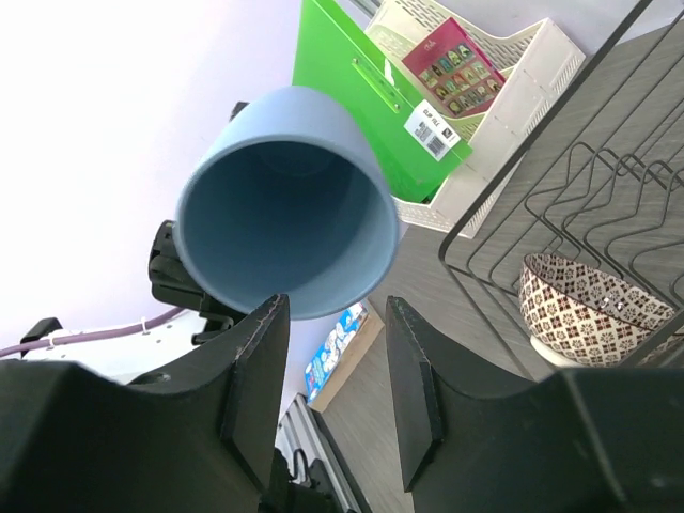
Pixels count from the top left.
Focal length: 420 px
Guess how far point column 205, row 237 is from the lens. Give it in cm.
15.9 centimeters.

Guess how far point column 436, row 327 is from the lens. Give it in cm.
58.7 centimeters.

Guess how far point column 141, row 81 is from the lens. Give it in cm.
70.1 centimeters.

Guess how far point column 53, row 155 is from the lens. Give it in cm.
67.9 centimeters.

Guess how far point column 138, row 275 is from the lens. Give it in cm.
73.8 centimeters.

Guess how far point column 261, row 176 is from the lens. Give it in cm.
21.7 centimeters.

